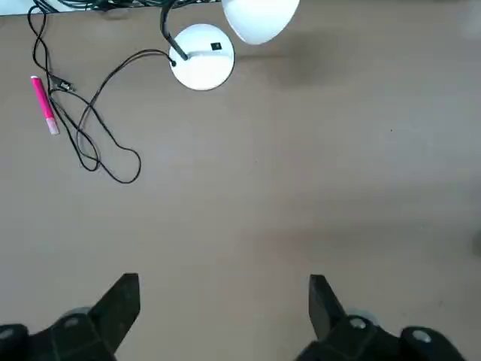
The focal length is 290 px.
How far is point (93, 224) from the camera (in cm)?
65.3
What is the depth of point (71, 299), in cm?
66.2
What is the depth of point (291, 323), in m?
0.652
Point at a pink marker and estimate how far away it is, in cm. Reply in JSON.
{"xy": [37, 83], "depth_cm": 63.0}
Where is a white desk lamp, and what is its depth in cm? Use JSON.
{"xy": [203, 56], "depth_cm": 61.1}
